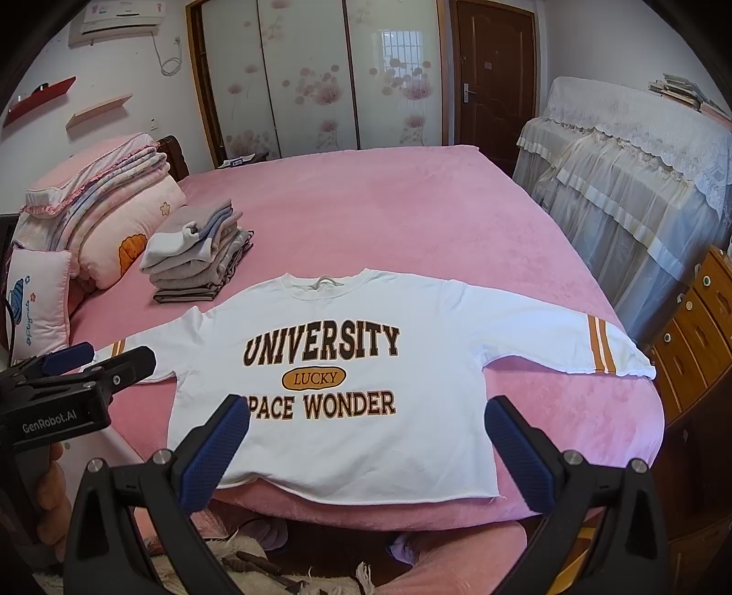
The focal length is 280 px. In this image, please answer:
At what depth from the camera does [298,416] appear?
1.199ft

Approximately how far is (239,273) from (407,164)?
94.0cm

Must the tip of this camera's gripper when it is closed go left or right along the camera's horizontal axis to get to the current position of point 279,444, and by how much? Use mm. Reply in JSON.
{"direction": "left", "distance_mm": 120}

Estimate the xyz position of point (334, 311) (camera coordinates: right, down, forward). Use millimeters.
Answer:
(-58, -7, 501)

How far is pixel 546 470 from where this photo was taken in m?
0.07

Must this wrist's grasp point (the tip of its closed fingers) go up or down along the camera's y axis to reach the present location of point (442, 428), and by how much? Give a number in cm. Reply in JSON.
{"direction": "down", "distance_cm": 11.1}

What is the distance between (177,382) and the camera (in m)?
0.40

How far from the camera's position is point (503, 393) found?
365 mm

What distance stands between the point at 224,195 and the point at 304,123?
1245mm

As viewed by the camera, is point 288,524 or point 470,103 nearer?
point 288,524

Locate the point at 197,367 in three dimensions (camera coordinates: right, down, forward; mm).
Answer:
(-302, 91, 427)

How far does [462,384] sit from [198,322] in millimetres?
508

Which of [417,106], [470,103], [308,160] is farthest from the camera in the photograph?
[470,103]

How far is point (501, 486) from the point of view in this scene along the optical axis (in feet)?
0.93

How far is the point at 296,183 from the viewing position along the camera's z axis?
1103 millimetres

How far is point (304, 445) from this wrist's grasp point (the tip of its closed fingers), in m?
0.26

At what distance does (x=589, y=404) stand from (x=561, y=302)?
0.23 meters

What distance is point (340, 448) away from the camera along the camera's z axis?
12.97 inches

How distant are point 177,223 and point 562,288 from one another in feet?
3.08

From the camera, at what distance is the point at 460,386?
376 mm

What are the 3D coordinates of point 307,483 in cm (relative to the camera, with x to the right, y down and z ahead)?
(-7.3, 20.6, 29.6)

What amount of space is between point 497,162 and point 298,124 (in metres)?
2.07

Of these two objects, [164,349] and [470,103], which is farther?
[470,103]

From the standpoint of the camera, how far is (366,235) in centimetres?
68.9

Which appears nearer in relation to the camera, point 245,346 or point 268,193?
point 245,346

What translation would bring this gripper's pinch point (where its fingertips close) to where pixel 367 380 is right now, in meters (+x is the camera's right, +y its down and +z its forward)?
(-0.001, 0.056, 0.267)

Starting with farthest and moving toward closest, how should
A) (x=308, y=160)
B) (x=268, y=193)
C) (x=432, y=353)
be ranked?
(x=308, y=160) → (x=268, y=193) → (x=432, y=353)
